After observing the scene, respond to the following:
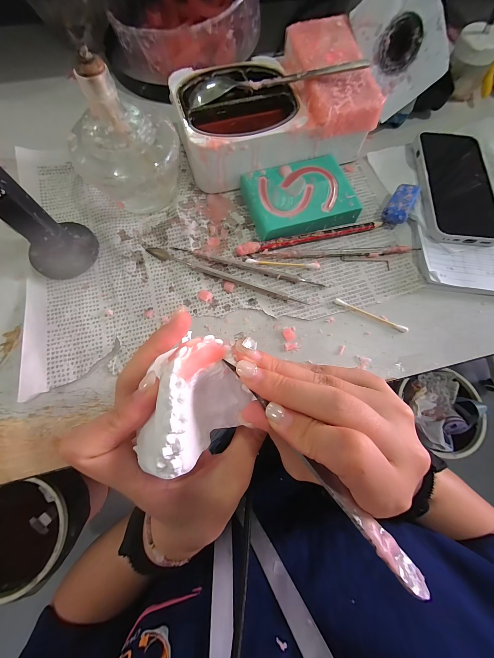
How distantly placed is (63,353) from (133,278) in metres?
0.089

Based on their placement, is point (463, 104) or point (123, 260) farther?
point (463, 104)

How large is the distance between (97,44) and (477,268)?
0.556m

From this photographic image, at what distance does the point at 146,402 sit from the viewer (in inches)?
4.39

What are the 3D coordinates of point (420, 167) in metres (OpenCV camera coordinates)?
(0.198, -0.184, 0.269)

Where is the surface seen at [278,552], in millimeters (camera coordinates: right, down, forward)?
(26, 182, 193)

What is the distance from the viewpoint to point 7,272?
9.04 inches

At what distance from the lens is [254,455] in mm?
154

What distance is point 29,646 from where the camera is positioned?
198 millimetres

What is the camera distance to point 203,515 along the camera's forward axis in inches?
5.59

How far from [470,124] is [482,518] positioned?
459 millimetres

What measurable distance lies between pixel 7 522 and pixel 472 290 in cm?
114.1

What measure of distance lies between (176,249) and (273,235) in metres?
0.099

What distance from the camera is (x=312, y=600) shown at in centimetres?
16.5

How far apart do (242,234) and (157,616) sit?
0.325 meters

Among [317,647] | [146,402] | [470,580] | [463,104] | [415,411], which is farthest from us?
[415,411]

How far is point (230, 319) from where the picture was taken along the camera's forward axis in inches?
8.76

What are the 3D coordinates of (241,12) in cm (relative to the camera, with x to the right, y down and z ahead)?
(-0.6, -35.8, 26.7)

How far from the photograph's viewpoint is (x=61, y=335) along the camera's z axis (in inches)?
8.21

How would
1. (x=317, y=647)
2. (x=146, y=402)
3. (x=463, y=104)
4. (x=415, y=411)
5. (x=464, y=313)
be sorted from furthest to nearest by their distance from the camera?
(x=415, y=411), (x=463, y=104), (x=464, y=313), (x=317, y=647), (x=146, y=402)

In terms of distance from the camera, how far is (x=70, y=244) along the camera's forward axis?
0.736 feet

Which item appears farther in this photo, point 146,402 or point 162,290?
point 162,290

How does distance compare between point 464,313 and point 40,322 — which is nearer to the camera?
point 40,322
